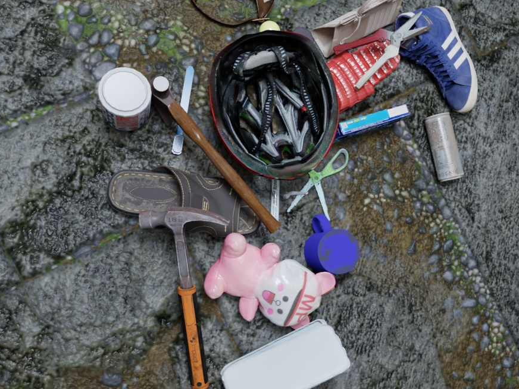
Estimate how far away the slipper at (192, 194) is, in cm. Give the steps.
Opposite edges: (108, 184), (259, 219)
Physical span parallel to the image plane ≈ 26.4 cm
Span in the image = √((259 − 108)² + (219 − 184)²) = 155 px
Focal length ≈ 550 px
Depth = focal length × physical span / span in the image = 550 × 26.4 / 155 = 93.7 cm
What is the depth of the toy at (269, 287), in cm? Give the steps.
Opposite edges: (220, 254), (318, 307)
Physical span parallel to the image plane ≈ 19.6 cm
Span in the image = √((318 − 220)² + (307 − 254)²) = 111 px
Depth = focal length × physical span / span in the image = 550 × 19.6 / 111 = 97.1 cm
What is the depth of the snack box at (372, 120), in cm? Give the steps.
Opposite edges: (336, 132), (409, 111)
Physical span parallel to the image plane ≈ 14.6 cm
Span in the image = √((409 − 336)² + (132 − 111)²) = 76 px
Depth = focal length × physical span / span in the image = 550 × 14.6 / 76 = 105.7 cm
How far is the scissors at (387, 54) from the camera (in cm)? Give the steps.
Opposite edges: (421, 12), (356, 88)
Physical span parallel to the image plane ≈ 19.2 cm
Span in the image = √((421 − 356)² + (88 − 12)²) = 100 px
Depth = focal length × physical span / span in the image = 550 × 19.2 / 100 = 105.6 cm
